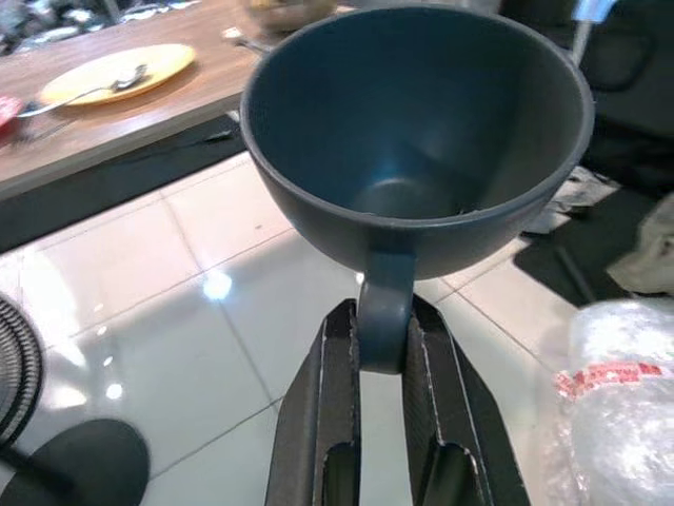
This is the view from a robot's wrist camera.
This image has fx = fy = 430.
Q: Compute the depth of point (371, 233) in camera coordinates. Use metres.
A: 0.096 m
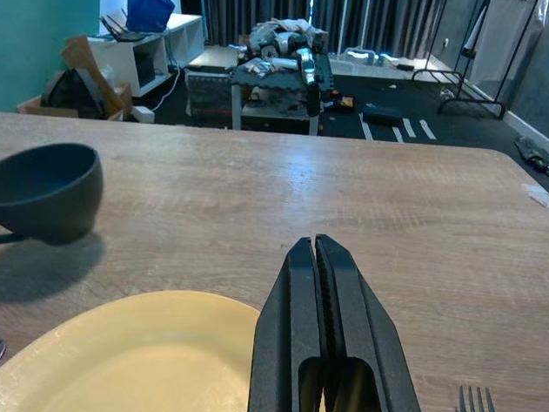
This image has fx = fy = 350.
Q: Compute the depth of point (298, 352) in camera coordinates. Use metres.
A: 0.067 m
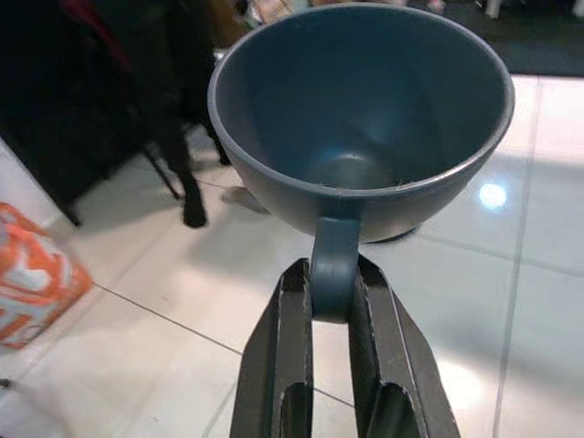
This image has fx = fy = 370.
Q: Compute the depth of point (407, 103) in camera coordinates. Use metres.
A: 0.155 m
